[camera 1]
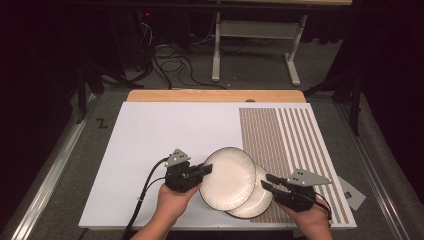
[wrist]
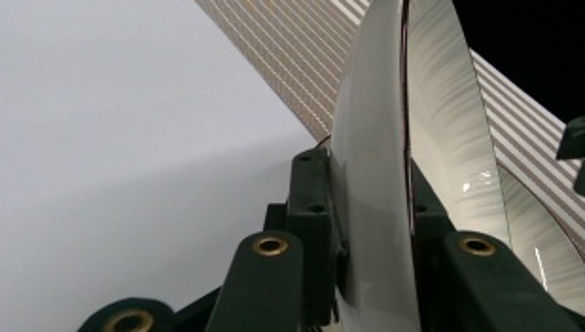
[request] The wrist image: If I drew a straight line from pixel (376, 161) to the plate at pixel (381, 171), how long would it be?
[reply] 2mm
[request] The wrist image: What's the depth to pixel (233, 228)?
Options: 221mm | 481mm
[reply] 221mm
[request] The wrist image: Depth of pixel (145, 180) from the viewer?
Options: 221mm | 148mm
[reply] 221mm
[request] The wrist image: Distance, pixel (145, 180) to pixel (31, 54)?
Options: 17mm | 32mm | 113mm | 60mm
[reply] 113mm
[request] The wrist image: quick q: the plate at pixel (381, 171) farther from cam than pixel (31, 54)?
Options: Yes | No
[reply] No
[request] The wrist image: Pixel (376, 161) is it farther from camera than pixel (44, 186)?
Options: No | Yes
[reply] No
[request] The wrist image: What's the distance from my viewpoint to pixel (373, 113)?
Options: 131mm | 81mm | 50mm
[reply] 81mm
